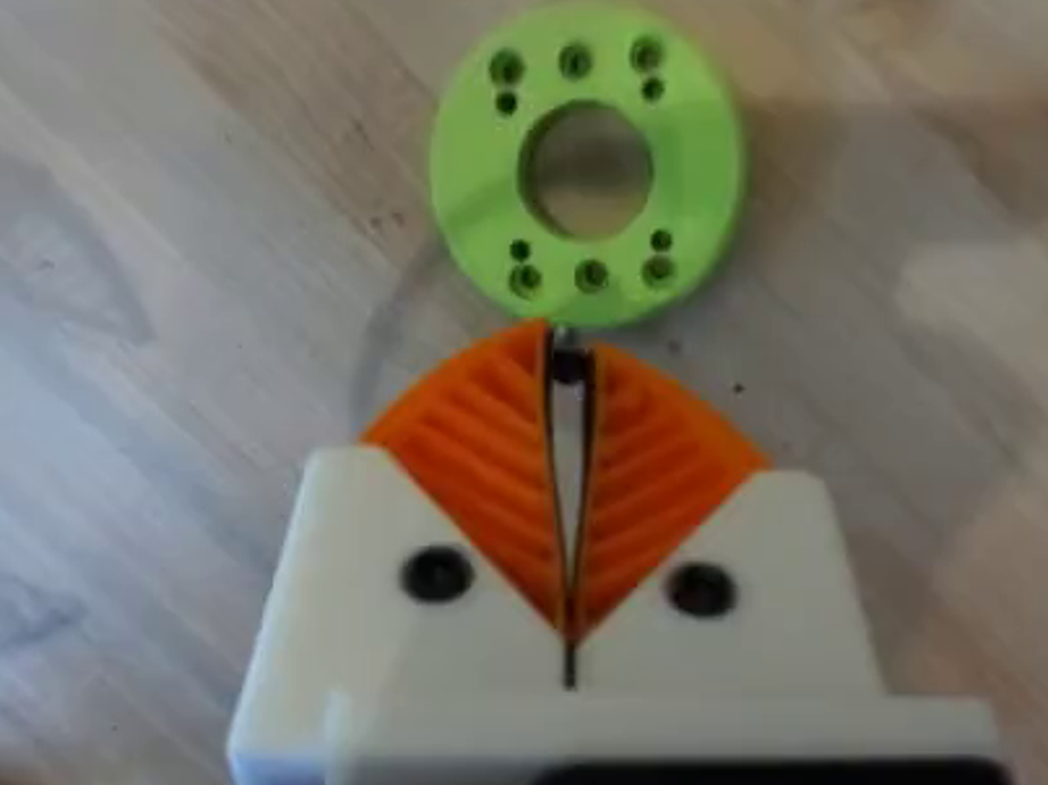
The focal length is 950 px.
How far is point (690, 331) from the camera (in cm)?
29.8
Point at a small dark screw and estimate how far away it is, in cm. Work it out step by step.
Position in the image: (438, 575)
Edges: (401, 574), (471, 574)
Span in pixels = 471 - 401 = 70 px
Real span ≈ 1.1 cm
Depth = focal length * real span / span in pixels = 950 * 1.1 / 70 = 14.9 cm
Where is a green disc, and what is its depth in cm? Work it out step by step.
Position in the image: (589, 53)
Edges: (586, 1), (586, 326)
Span in pixels = 326 - 1 = 325 px
Real span ≈ 9.2 cm
Depth = focal length * real span / span in pixels = 950 * 9.2 / 325 = 26.9 cm
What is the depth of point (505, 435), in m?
0.178
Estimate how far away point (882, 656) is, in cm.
31.2
